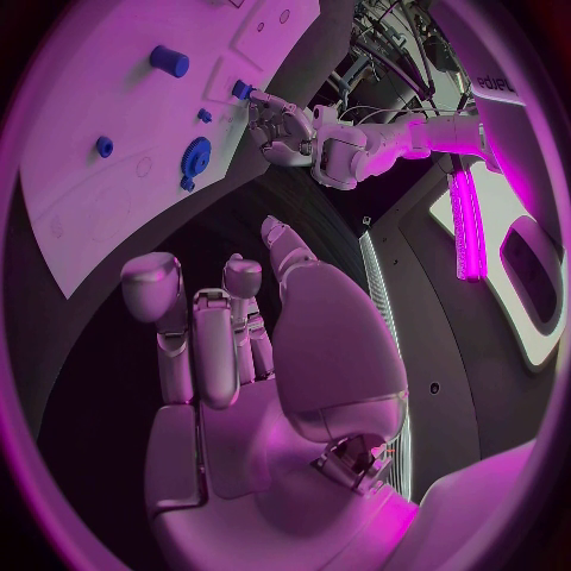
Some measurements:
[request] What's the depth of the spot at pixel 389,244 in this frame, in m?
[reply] 2.065
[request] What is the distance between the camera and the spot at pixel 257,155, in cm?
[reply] 49.6
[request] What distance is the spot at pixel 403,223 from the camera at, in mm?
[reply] 1960
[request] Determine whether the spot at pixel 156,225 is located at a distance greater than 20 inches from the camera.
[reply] no
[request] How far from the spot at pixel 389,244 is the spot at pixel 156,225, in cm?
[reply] 264.1
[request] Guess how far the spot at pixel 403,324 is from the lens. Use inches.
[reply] 55.0
